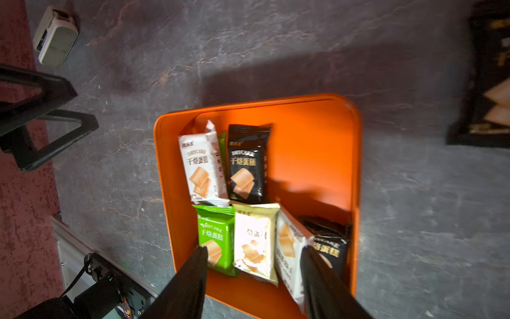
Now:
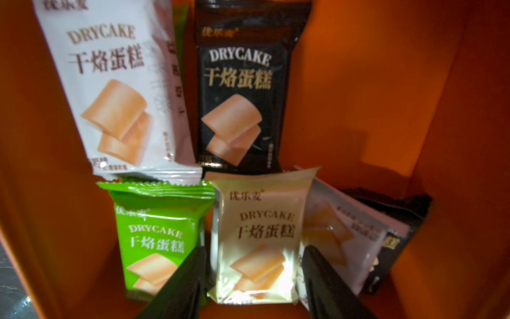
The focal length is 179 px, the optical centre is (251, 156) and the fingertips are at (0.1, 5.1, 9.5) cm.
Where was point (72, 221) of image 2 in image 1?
[183, 219]
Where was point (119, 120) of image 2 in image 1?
[200, 180]
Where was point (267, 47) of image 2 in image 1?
[252, 149]
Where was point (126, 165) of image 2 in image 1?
[202, 198]
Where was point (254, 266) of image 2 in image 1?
[250, 251]
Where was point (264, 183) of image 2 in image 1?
[255, 209]
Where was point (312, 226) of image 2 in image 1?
[281, 235]
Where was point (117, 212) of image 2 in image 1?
[198, 217]
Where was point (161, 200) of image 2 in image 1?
[214, 214]
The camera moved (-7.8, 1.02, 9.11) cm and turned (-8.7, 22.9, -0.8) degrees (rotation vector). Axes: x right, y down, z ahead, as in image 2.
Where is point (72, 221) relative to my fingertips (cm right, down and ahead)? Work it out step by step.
Match in image 1: (183, 219)
Lens distortion: small, but non-square pixels can throw off triangulation
Estimated depth ≈ 9.1 cm
Right of the camera ≈ -9.1 cm
Down from the camera ≈ 3.1 cm
From the fingertips = (right, down, depth) − fingertips = (-9.1, 3.1, 9.1) − (0.1, 5.1, 9.5) = (-9.2, -2.0, -0.4) cm
Between the fingers? no
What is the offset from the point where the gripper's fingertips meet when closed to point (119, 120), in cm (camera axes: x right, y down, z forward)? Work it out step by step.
Match in image 1: (200, 180)
Lens distortion: small, but non-square pixels can throw off triangulation
Estimated depth ≈ 7.7 cm
Right of the camera = (x − centre x) × depth ÷ focal length = (119 − 251) × 7.7 ÷ 179 = -5.7 cm
Down from the camera = (y − centre y) × depth ÷ focal length = (120 − 156) × 7.7 ÷ 179 = -1.5 cm
From the fingertips = (right, down, depth) − fingertips = (-5.7, -1.5, 7.7) − (0.1, 5.1, 9.5) = (-5.8, -6.6, -1.8) cm
Between the fingers? no
